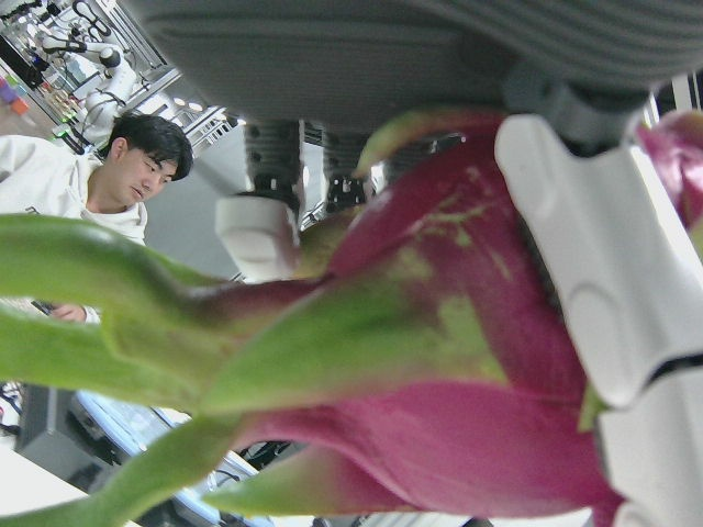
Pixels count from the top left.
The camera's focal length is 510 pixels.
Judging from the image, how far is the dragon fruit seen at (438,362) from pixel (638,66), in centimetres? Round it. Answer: 5 cm.
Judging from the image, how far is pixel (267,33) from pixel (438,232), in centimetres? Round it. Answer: 4 cm.
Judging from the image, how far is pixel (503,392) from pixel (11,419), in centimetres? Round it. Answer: 82 cm.
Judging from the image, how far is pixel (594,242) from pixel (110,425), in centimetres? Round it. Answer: 79 cm.
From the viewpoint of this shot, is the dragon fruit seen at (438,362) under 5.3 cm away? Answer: Nope.
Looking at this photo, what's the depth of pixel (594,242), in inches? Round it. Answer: 3 in.
